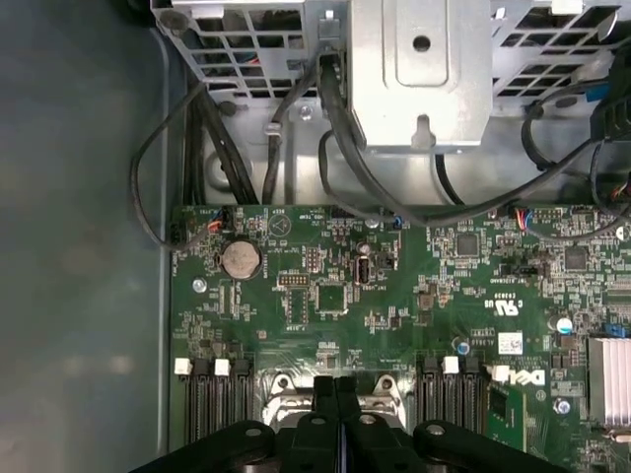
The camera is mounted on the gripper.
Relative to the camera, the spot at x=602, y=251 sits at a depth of 20.9 cm.
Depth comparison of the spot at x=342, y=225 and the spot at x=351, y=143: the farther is the spot at x=342, y=225.
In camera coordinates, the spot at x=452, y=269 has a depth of 21.1 cm.
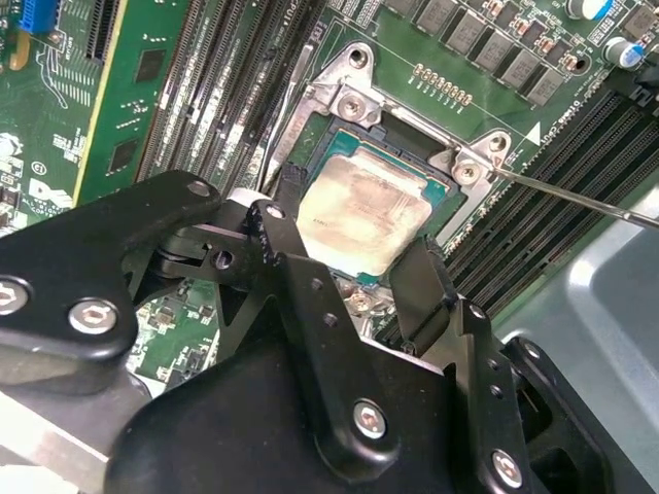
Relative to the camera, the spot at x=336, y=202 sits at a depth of 14.5 cm.
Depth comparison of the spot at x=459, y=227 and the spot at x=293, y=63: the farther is the spot at x=459, y=227.
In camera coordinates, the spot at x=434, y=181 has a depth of 14.3 cm.
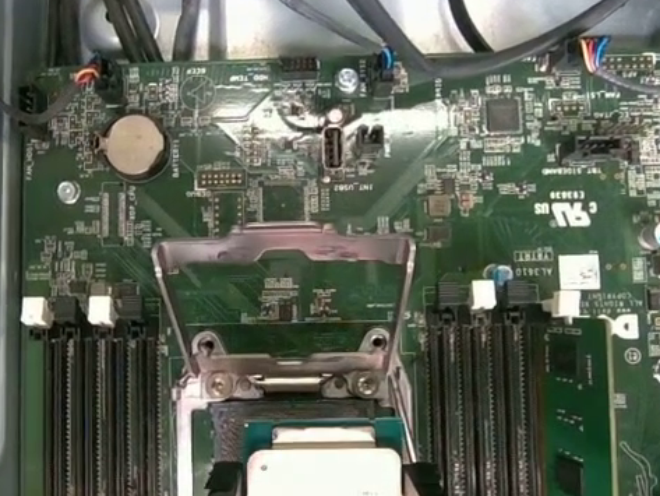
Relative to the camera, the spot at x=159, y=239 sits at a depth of 18.1 cm.
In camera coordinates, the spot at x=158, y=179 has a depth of 18.3 cm.
